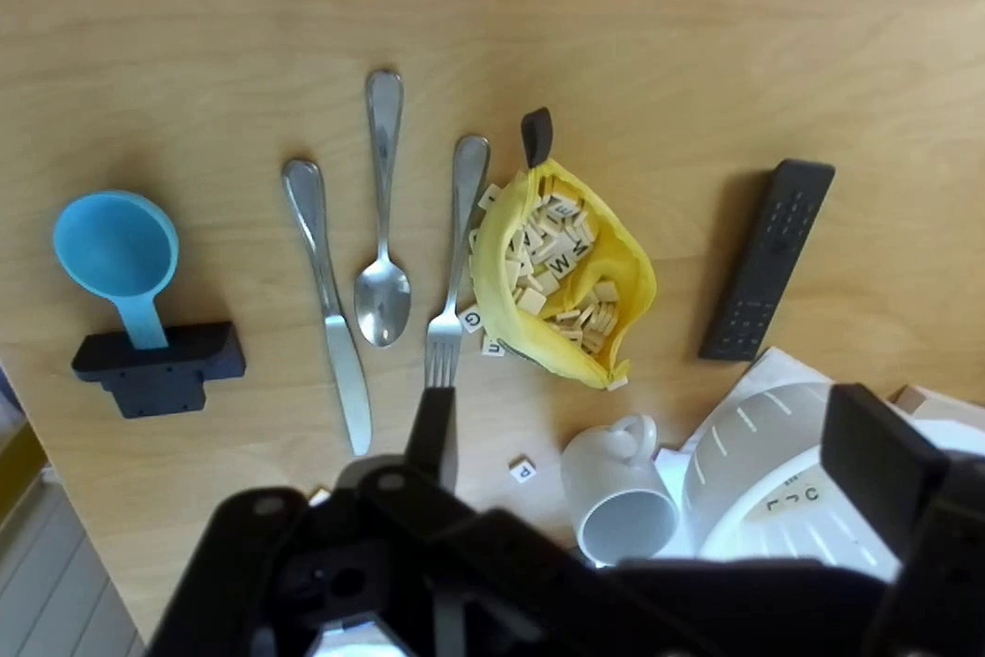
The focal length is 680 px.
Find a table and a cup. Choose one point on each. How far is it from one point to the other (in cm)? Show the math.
Table: at (931, 198), depth: about 55.7 cm
Cup: at (604, 470), depth: about 54.5 cm
Gap in the image plane: about 34.5 cm
Depth gap = 55.7 - 54.5 = 1.2 cm
Distance = sqrt(gap in the image plane^2 + depth gap^2) = sqrt(34.5^2 + 1.2^2) = 34.5 cm
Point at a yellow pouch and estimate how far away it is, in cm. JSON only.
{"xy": [633, 269], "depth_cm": 50.5}
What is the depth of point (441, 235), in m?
0.503
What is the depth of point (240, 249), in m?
0.484
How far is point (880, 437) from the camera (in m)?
0.136
